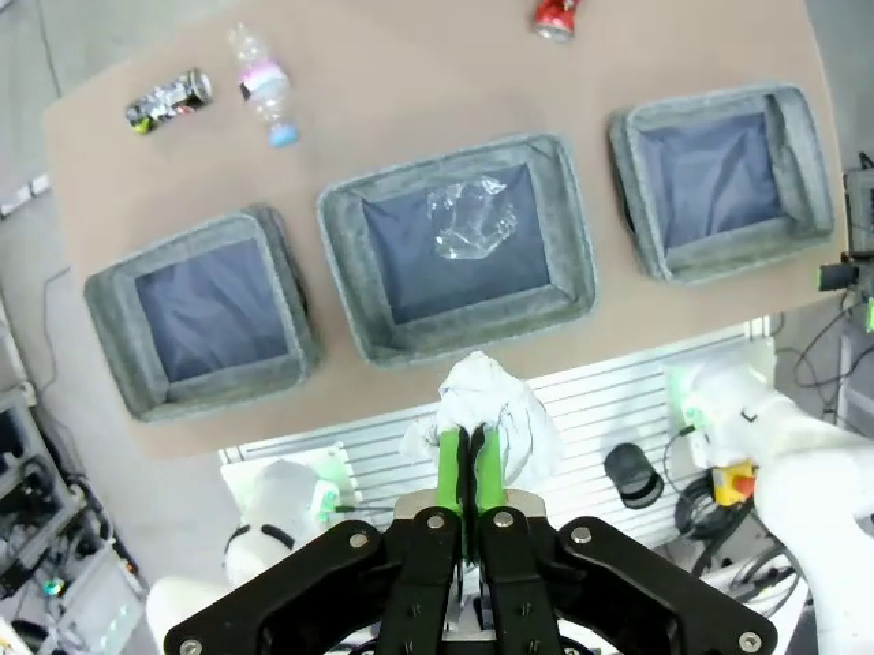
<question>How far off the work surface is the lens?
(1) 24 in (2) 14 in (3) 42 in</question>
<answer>(1)</answer>
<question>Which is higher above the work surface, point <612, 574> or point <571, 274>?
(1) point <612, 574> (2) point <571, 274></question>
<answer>(1)</answer>
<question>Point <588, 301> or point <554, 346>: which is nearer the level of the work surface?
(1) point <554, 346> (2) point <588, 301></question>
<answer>(1)</answer>
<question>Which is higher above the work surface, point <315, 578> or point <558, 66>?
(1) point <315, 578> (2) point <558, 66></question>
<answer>(1)</answer>
